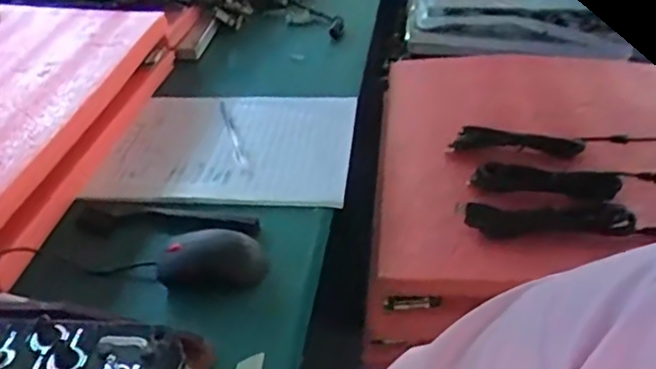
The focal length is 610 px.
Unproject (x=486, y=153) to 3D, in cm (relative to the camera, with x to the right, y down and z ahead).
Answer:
(17.6, -3.4, 68.1)

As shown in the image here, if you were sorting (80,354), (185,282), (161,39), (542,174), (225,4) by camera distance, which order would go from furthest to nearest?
(225,4) > (161,39) > (542,174) > (185,282) > (80,354)

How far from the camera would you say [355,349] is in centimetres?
62.7

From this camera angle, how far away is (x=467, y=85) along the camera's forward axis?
88.7 cm

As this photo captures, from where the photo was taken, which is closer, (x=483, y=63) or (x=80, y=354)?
(x=80, y=354)

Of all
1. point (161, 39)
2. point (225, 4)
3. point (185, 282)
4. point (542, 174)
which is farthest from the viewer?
point (225, 4)

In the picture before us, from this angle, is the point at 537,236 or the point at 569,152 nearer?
the point at 537,236

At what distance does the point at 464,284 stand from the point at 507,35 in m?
0.59

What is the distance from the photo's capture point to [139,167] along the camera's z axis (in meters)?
0.68

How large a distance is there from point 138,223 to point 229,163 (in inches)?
4.58

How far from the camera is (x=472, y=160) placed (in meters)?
0.68

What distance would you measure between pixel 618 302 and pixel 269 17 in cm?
81.5

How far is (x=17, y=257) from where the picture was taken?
0.54 meters

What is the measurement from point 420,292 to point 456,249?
5.5cm

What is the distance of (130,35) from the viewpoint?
29.38 inches

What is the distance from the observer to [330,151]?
0.72m

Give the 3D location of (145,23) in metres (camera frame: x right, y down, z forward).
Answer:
(-0.230, -0.204, 0.777)

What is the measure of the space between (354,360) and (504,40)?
2.050 ft

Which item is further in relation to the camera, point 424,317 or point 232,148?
point 232,148

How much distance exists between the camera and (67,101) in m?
0.65

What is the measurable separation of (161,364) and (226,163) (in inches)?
11.45

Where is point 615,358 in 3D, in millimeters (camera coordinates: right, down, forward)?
(103, 62, 220)

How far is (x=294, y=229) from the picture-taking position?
0.60m
